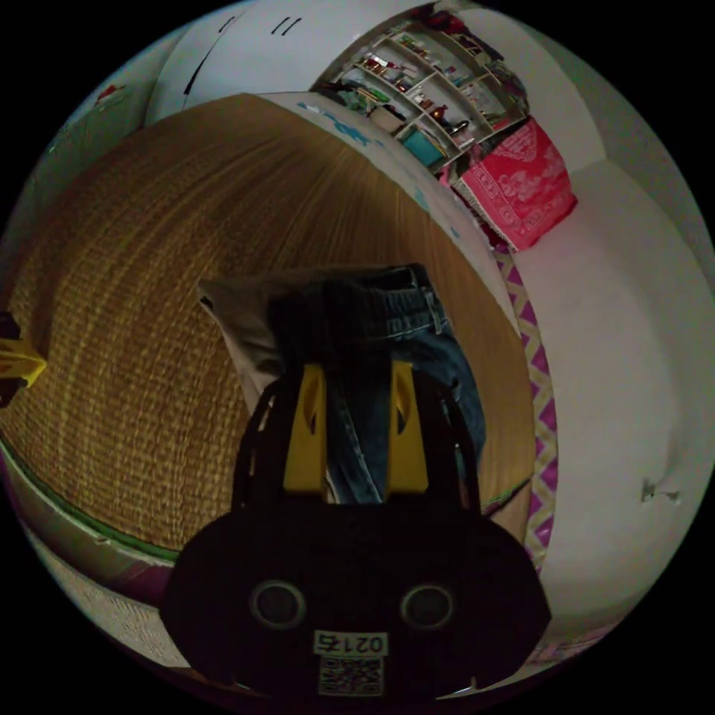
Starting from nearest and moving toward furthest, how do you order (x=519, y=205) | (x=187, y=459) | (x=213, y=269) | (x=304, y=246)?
(x=187, y=459), (x=213, y=269), (x=304, y=246), (x=519, y=205)

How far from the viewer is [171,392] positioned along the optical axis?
11.1 centimetres

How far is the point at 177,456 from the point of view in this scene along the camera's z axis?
0.338 ft

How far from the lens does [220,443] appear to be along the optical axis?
125 millimetres

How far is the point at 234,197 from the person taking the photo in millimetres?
171

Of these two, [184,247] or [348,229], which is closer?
[184,247]

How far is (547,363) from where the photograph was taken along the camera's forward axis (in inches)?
49.89

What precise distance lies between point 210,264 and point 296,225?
4.69 inches

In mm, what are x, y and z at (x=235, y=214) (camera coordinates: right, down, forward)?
(-129, -156, 168)

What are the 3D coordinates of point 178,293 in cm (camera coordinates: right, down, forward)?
(-14.1, -5.4, 12.5)

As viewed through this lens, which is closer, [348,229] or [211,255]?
[211,255]

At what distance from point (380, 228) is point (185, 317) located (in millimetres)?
341

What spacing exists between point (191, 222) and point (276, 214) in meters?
0.099

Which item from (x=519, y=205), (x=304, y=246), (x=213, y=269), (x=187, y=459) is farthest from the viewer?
(x=519, y=205)

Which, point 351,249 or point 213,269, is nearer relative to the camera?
point 213,269

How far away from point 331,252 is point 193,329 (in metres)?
0.181

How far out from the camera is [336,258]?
0.242m

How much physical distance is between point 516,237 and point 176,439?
2525mm

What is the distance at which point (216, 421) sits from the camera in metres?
0.128

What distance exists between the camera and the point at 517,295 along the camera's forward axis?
157.4 cm

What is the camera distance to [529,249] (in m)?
1.509

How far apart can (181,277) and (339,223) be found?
227 millimetres

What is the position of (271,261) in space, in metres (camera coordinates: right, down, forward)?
(-0.085, -0.101, 0.185)
